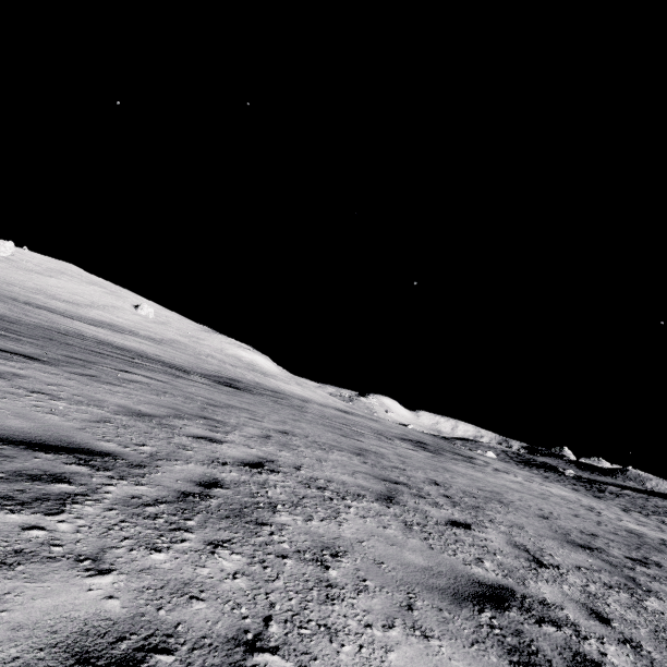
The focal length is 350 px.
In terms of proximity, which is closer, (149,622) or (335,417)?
(149,622)

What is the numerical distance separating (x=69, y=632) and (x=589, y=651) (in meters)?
3.54

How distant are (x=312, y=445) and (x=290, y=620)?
6607 mm

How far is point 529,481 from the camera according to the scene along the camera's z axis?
90.4 ft

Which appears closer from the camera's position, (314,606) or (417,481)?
(314,606)

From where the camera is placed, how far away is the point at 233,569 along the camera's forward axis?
2.17 metres

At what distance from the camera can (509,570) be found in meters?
3.95

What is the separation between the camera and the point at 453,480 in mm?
11012

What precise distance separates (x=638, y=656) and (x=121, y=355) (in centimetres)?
1791

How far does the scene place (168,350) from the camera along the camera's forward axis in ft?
128

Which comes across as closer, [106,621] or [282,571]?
[106,621]

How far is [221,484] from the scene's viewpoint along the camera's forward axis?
3.62 m

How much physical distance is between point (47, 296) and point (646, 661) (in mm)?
63487

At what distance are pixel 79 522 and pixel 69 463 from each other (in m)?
1.01

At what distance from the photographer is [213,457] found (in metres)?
4.52

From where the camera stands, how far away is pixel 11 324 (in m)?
13.3

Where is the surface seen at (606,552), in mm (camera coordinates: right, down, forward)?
(5771, 4645, 7282)

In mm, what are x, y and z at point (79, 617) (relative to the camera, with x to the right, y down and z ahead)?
(-1077, 1206, 1453)

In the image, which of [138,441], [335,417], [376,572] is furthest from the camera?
[335,417]

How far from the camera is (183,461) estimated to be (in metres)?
3.95

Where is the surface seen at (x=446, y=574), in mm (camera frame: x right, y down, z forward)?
(1054, 2267, 3214)

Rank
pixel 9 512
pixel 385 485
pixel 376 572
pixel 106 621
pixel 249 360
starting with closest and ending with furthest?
pixel 106 621
pixel 9 512
pixel 376 572
pixel 385 485
pixel 249 360

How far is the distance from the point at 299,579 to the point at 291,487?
2064 millimetres
